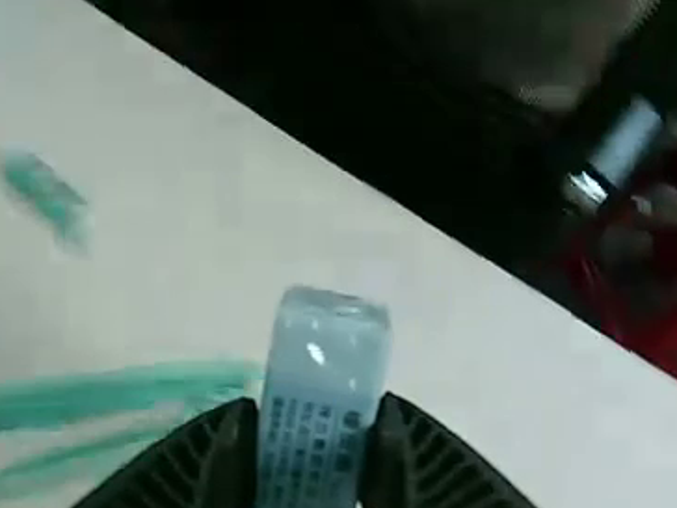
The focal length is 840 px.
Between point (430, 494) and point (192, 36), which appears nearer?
point (430, 494)

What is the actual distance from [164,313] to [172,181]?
9.4 centimetres

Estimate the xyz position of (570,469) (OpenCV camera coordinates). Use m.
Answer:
(0.136, 0.127, 0.498)

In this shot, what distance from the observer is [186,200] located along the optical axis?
20.06 inches

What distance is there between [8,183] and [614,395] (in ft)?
1.27

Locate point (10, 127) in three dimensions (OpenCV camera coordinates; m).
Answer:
(-0.193, -0.074, 0.497)

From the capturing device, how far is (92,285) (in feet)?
1.49

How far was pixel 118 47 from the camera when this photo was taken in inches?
22.21

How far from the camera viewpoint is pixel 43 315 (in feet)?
1.43

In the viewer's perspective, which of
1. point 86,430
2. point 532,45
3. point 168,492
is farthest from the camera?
point 532,45

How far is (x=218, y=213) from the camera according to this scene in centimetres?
51.1

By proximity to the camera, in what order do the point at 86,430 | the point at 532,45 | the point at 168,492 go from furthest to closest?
the point at 532,45 > the point at 86,430 > the point at 168,492

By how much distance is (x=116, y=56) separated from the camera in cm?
55.7

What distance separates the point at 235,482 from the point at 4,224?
1.243 ft

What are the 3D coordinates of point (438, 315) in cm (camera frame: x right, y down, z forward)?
(6.1, 3.8, 52.2)

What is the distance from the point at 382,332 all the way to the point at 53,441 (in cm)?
31.7

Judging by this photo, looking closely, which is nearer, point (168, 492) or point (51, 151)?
point (168, 492)

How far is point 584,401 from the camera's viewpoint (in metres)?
0.53

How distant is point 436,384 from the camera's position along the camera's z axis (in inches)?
19.35

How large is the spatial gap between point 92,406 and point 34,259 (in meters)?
0.09

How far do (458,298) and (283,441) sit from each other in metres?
0.41

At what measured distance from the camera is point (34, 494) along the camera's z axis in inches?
15.39

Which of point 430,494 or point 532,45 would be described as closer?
point 430,494
